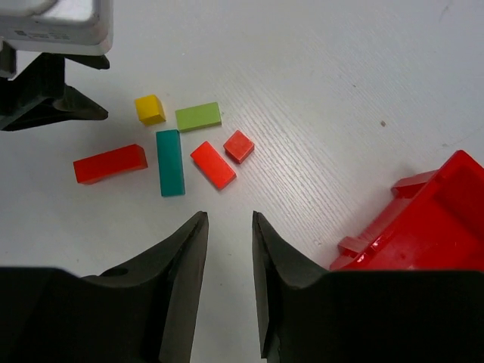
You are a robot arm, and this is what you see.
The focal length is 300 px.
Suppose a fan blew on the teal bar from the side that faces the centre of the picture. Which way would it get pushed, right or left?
left

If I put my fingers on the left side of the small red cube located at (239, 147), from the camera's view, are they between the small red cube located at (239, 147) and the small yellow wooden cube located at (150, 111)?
yes

